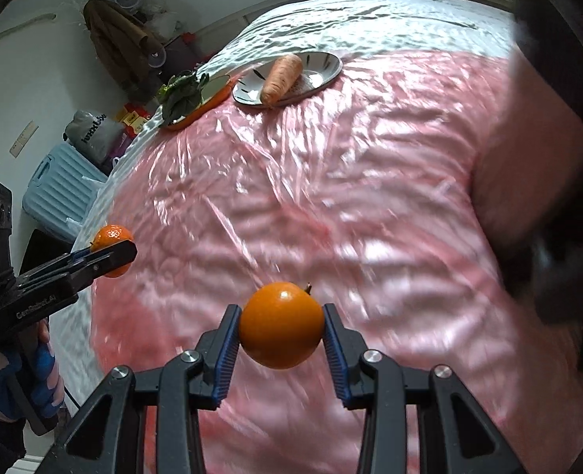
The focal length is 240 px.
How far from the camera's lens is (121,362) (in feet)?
0.621

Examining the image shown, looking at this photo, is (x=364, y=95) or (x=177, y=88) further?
(x=177, y=88)

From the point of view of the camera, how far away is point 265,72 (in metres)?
0.400

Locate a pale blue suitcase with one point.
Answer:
(59, 188)

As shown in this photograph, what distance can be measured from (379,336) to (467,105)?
274 mm

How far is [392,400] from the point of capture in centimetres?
5.4

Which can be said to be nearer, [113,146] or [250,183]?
[250,183]

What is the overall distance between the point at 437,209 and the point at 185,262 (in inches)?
9.64

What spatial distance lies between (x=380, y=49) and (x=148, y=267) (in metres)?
0.498

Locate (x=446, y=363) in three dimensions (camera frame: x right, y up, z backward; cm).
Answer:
(10.0, -7.9, -11.6)

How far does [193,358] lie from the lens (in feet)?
0.239

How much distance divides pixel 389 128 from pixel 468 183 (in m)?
0.097

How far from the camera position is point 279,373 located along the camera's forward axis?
5.80 inches

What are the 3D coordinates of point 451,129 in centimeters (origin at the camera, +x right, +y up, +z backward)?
(16.9, 11.4, -19.7)

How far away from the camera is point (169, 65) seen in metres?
1.412

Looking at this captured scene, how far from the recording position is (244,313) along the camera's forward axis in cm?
10.5

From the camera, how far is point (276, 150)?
258 millimetres

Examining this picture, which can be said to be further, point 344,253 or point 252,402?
point 344,253
